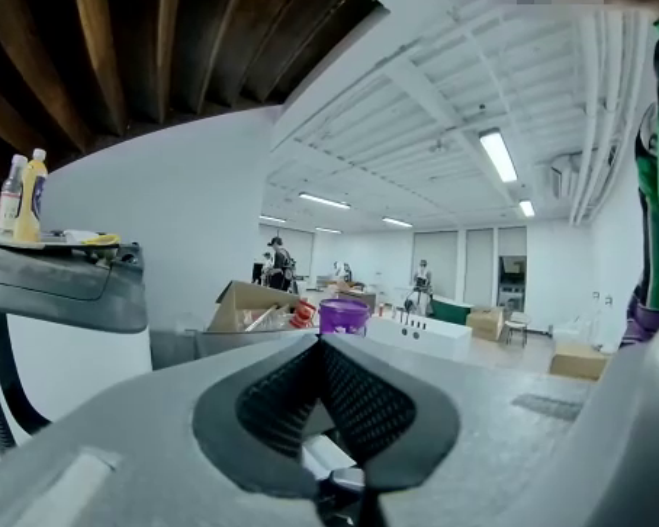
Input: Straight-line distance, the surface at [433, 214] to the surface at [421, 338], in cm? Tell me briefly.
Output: From the surface at [433, 214] to the surface at [421, 338] it is 304 cm.
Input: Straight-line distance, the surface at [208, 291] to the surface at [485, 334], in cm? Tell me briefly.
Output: From the surface at [208, 291] to the surface at [485, 334] it is 496 cm.
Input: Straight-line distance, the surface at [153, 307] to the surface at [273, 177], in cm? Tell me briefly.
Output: From the surface at [153, 307] to the surface at [273, 177] it is 305 cm.
